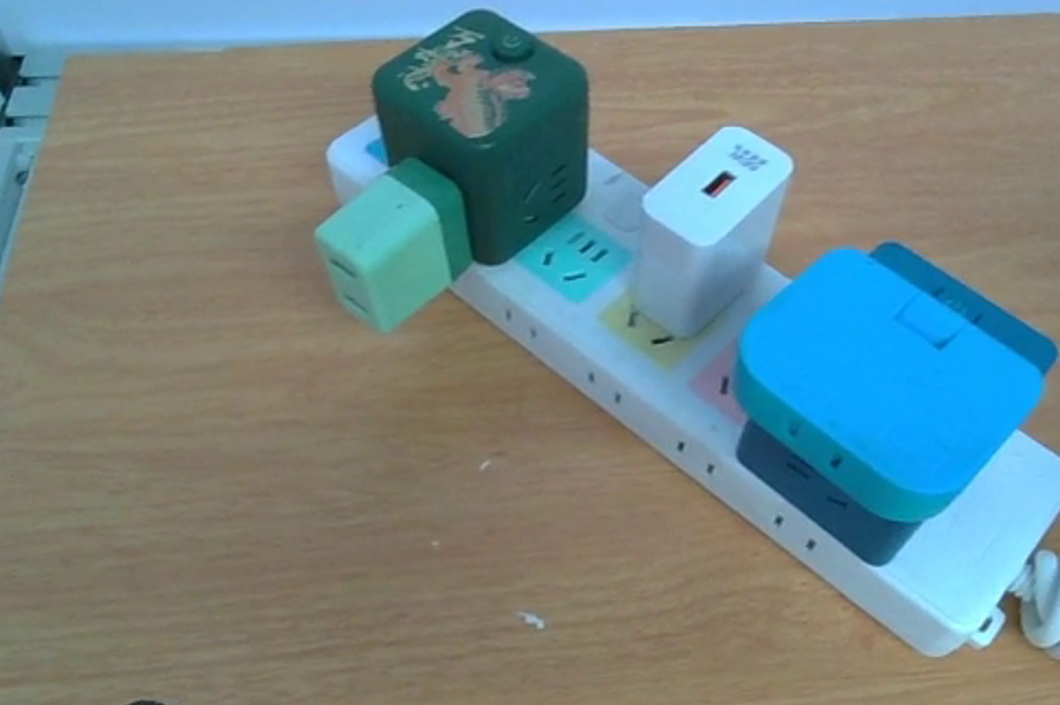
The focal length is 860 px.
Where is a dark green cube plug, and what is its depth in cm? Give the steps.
Position in the image: (482, 99)
Edges: (422, 42), (570, 209)
Apparent size = √((570 − 422)² + (209 − 42)²) = 223 px
Physical size ≈ 7.5 cm
Depth = focal length × physical size / apparent size = 860 × 7.5 / 223 = 28.9 cm
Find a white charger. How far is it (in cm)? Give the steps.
Position in the image: (712, 213)
Edges: (669, 331), (737, 127)
Apparent size = √((737 − 669)² + (331 − 127)²) = 215 px
Physical size ≈ 7.0 cm
Depth = focal length × physical size / apparent size = 860 × 7.0 / 215 = 28.0 cm
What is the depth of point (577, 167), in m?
0.310
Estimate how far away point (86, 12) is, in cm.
41.9
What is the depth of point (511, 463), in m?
0.311
